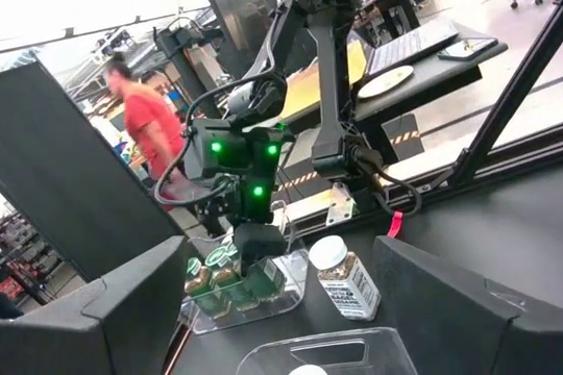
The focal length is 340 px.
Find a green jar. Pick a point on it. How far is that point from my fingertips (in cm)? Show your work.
Where the fingertips would meet: at (282, 249), depth ~ 11.0 cm
Green jar: at (265, 279), depth ~ 51.0 cm
Forward = object depth - fingertip depth = 51.0 - 11.0 = 40.0 cm
Right of the fingertips ~ 1.1 cm
Down from the fingertips ~ 11.6 cm
Total distance = sqrt(forward**2 + right**2 + down**2) = sqrt(40.0**2 + 1.1**2 + 11.6**2) = 41.7 cm
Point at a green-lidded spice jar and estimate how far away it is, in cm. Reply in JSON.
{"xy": [212, 301], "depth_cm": 57.2}
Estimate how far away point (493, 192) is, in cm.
47.2
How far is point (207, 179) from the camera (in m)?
0.443
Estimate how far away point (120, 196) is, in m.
1.720
